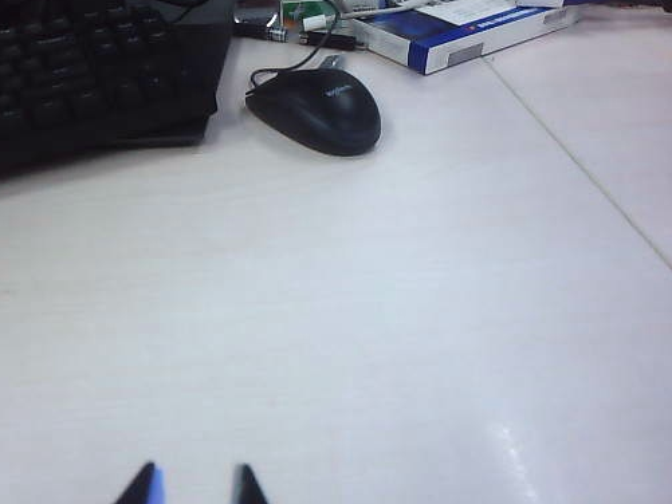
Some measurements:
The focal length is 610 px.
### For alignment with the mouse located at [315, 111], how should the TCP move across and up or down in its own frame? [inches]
It's 1.7 inches right and 1.8 inches down in the gripper's frame.

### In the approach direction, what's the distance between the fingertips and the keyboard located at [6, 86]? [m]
0.318 meters ahead.

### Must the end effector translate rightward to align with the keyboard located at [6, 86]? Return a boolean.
false

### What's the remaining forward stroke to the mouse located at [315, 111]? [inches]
Roughly 12.4 inches.

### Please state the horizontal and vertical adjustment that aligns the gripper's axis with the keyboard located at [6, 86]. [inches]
You'd move 6.0 inches left and 1.2 inches down.

